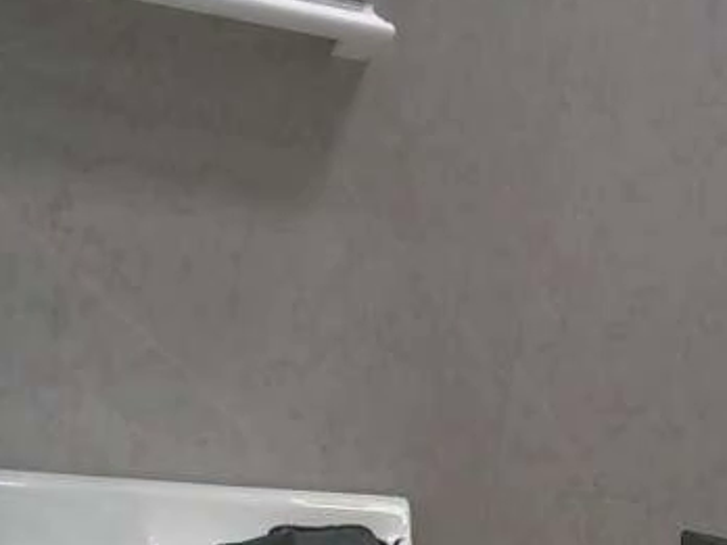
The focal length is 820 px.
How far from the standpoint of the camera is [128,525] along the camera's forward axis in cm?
66.5

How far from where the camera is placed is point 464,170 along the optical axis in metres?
0.688

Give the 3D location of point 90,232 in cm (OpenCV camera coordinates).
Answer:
(-20.8, -2.9, 65.9)

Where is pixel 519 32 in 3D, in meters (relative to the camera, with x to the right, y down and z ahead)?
(0.127, -0.195, 0.677)

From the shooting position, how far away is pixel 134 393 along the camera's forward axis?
68.0cm

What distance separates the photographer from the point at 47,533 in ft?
2.165

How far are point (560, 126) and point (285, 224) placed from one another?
0.803ft

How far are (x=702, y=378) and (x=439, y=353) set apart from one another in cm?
25.7

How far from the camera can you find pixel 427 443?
2.357 ft

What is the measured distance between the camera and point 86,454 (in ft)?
2.237

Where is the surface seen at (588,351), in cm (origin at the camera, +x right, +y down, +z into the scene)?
(20.3, 7.2, 72.4)

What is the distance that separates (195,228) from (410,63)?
0.215 metres

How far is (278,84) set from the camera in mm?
661

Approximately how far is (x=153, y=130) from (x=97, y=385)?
20.7cm

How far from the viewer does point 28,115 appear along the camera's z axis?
0.642 meters

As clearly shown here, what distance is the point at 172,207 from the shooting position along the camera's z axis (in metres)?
0.663

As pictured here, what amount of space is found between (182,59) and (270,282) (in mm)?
181

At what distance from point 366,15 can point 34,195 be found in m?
0.288
